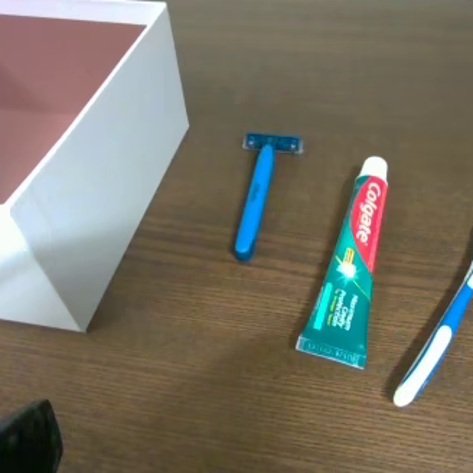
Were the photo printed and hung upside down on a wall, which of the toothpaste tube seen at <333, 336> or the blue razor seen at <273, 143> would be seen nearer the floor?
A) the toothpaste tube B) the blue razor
B)

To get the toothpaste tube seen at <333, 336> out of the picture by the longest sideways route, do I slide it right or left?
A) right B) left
B)

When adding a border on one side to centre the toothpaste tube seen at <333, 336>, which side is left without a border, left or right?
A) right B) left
B)

